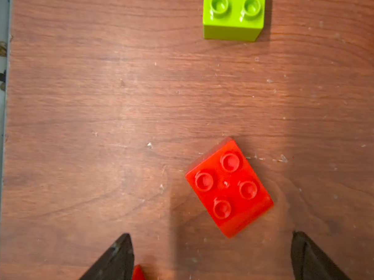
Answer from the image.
[request] Estimate depth: the red brick @ 229,187. Use cm.
[reply] 10.8 cm from the camera.
[request] Depth reading at the spot at pixel 283,214, in cm?
[reply] 12.6 cm.
[request] What's the distance to the spot at pixel 161,166 from the camera position, in cm?
[reply] The camera is 13.1 cm from the spot at pixel 161,166.
[request] Find the distance between the spot at pixel 85,154 and the camera. Use cm.
[reply] About 13.6 cm from the camera.
[request] Tell me the distance between the red brick @ 229,187 and the spot at pixel 106,68. Use cm.
[reply] ~9.6 cm
[request] Depth of the spot at pixel 106,68 from the viewer, in cm?
[reply] 13.0 cm.
[request] How far away does the spot at pixel 188,278 sit from the point where this was shot, in cm?
[reply] The spot at pixel 188,278 sits about 13.7 cm away.
[request] Let me check the distance from the spot at pixel 188,278 to the spot at pixel 283,214. Use cm.
[reply] That's roughly 7.1 cm.
